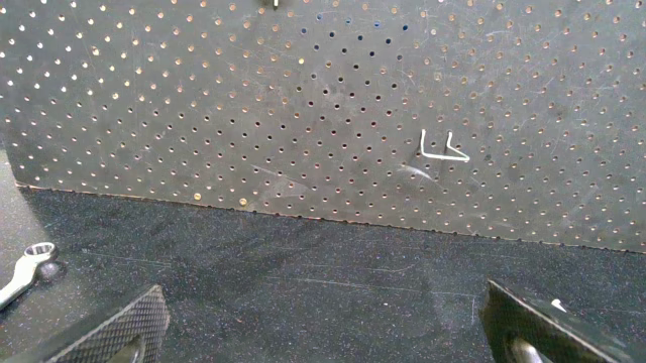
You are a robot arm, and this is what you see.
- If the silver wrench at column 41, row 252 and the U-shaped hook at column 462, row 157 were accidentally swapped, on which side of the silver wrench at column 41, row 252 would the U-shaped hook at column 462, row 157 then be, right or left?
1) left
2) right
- 1
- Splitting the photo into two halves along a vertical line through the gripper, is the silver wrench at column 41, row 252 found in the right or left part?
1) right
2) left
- 2
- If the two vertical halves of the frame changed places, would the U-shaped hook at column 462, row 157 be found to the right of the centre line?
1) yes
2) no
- 2
